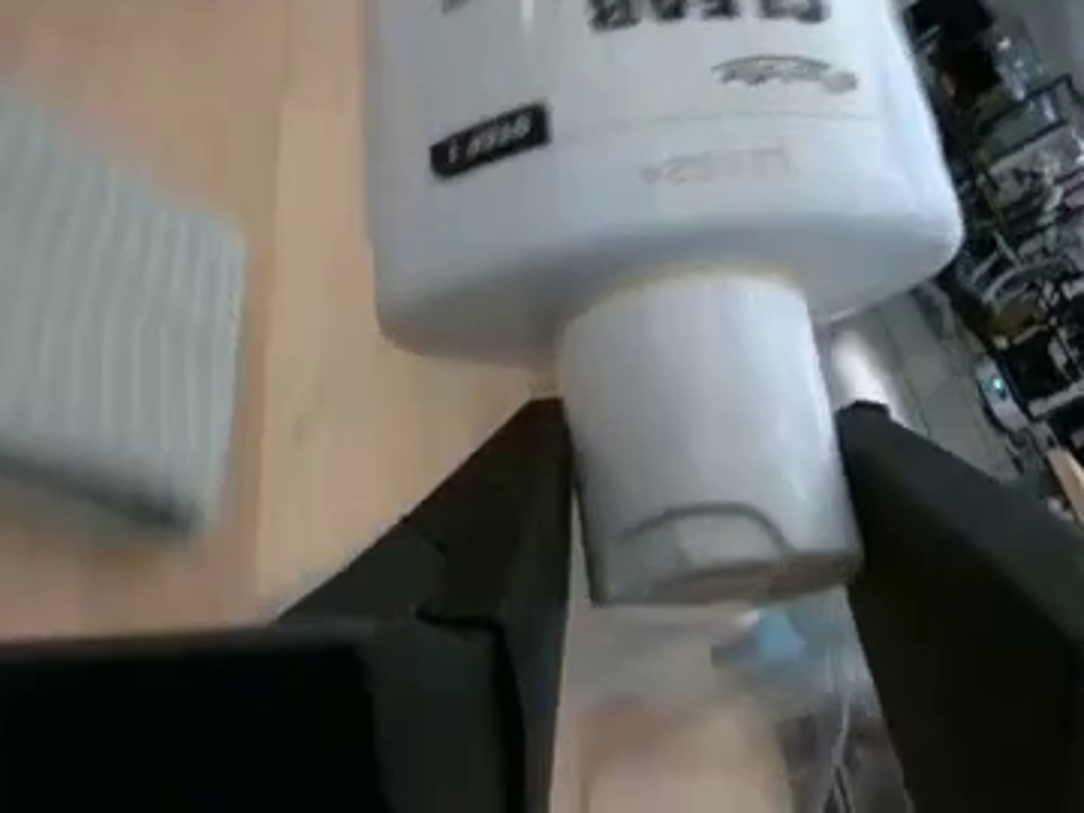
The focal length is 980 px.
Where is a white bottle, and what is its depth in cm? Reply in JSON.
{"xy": [657, 176], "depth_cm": 9.0}
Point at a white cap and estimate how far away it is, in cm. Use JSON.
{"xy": [718, 522], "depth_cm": 8.8}
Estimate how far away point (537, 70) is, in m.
0.095
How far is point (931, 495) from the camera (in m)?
0.081
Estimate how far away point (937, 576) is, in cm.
7.8
